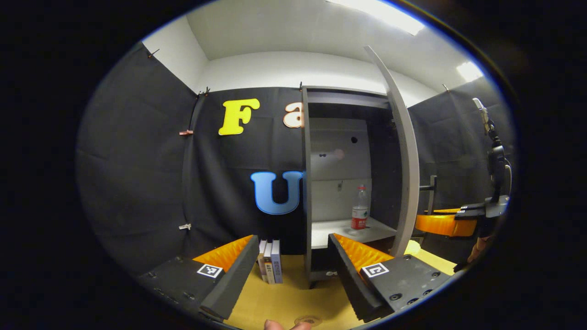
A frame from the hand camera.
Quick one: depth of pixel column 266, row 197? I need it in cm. around 85.7 cm
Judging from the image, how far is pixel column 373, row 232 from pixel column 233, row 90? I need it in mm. around 1310 mm
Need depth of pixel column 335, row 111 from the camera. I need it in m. around 0.584 m
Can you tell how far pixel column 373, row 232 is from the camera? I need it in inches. around 19.0 in
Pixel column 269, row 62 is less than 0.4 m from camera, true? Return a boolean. false
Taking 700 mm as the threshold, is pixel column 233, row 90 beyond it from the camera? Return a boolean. true
